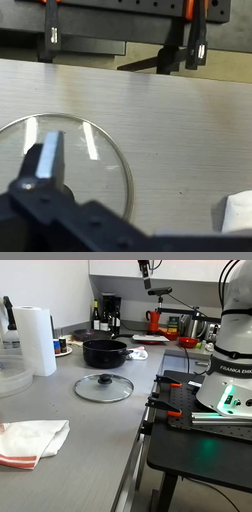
Along the camera's viewing axis, the lid at [99, 180] is 57 centimetres out.
Comparing how far the point at [107, 211] and the point at [180, 149] are from the camera, the nearer is the point at [107, 211].
From the viewpoint of this photo, the point at [126, 112] is 58 centimetres away.
The photo places the point at [146, 2] at a depth of 51 centimetres.
The Euclidean distance from the point at [229, 99] to the lid at [99, 180] measures 25 centimetres.
